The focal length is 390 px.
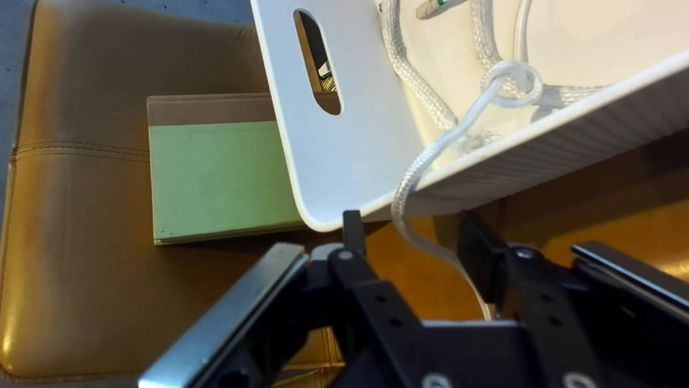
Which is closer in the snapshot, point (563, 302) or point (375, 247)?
point (563, 302)

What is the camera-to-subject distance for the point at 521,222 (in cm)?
30.0

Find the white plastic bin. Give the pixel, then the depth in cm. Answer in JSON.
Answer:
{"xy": [349, 151], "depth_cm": 28.8}

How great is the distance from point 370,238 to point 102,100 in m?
0.28

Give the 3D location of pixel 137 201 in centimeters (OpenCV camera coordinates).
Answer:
(-17.8, 0.7, 34.2)

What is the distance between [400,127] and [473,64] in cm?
7.8

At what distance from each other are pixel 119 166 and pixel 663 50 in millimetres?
413

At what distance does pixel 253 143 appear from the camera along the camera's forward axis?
36.9 cm

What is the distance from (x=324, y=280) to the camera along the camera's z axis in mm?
121

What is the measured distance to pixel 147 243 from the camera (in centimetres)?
33.3

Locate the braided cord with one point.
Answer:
(411,177)

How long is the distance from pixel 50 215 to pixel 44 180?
3.1 centimetres

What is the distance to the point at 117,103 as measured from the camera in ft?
1.19

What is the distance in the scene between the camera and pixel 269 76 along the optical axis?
26.5cm

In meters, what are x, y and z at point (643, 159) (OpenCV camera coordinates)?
(0.191, -0.022, 0.252)

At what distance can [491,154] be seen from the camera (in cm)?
16.0

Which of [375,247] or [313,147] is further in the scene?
[375,247]

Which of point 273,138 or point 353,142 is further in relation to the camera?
point 273,138

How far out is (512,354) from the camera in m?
0.09
